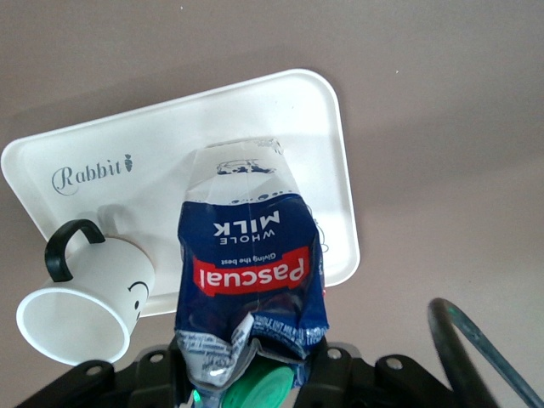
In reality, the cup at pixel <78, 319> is 8 cm wide.
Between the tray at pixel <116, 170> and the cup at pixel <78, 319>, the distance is 15 cm.
